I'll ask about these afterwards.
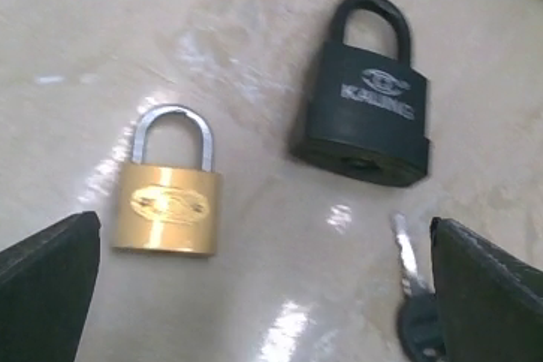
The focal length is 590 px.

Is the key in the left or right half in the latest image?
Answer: right
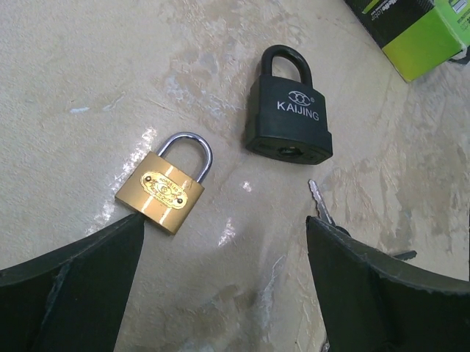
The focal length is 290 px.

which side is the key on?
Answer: right
